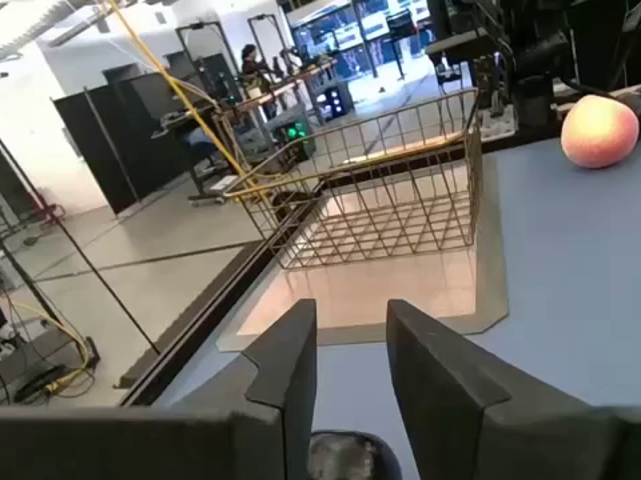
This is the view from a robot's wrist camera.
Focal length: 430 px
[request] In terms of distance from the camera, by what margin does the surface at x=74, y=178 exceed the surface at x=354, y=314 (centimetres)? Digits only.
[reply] 534.6
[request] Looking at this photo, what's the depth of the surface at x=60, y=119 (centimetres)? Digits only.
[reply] 550.7
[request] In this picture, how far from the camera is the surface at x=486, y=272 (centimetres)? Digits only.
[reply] 40.6
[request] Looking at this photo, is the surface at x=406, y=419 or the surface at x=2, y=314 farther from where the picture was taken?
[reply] surface at x=2, y=314
